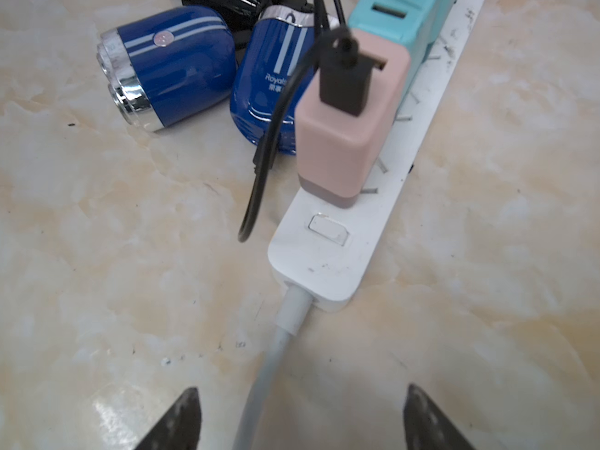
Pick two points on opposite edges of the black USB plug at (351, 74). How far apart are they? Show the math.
Real span: about 1.4 cm
Edges: (320, 60), (369, 83)
Span in pixels = sqrt((369 - 320)^2 + (83 - 60)^2) = 54 px
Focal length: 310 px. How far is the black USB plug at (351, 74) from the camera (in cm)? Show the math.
Depth = focal length * real span / span in pixels = 310 * 1.4 / 54 = 8.0 cm
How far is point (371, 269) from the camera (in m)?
0.149
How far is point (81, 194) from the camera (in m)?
0.165
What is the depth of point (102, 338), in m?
0.140
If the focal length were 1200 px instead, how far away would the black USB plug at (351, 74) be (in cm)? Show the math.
Depth = focal length * real span / span in pixels = 1200 * 1.4 / 54 = 31.1 cm
